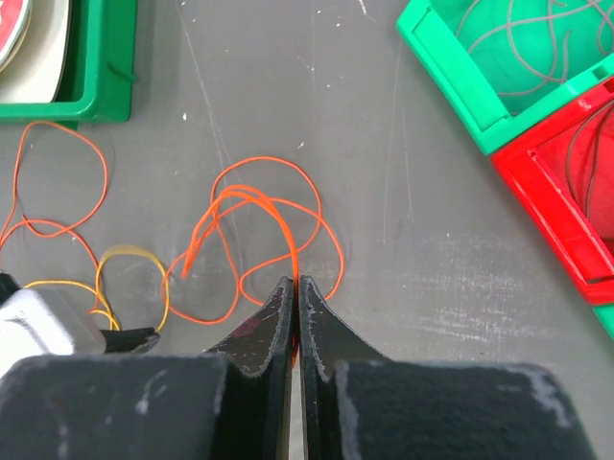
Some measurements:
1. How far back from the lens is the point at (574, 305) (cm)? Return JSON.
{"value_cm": 27.4}
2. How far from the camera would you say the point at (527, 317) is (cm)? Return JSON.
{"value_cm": 28.0}
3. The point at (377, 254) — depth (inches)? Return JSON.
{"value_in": 12.0}
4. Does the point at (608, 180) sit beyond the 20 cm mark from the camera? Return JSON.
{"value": true}
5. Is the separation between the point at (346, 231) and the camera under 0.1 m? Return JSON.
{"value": false}
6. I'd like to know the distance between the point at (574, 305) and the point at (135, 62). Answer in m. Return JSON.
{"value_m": 0.427}
